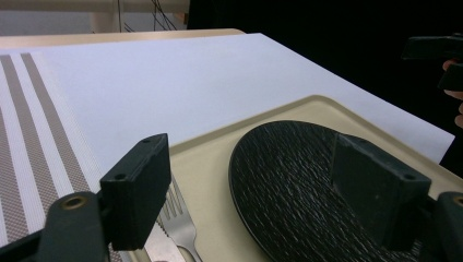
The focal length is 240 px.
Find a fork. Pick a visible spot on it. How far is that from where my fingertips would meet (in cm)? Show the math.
Where the fingertips would meet: at (251, 146), depth ≈ 11.4 cm
Fork: at (174, 215), depth ≈ 20.5 cm
Forward = object depth - fingertip depth = 20.5 - 11.4 = 9.1 cm
Right of the fingertips ≈ -5.9 cm
Down from the fingertips ≈ 6.6 cm
Distance = √(forward² + right² + down²) = √(9.1² + (-5.9)² + 6.6²) = 12.7 cm
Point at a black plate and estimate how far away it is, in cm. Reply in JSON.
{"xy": [304, 227], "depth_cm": 21.5}
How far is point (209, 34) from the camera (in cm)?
63.9
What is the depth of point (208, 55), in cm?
50.0
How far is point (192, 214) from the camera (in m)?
0.21
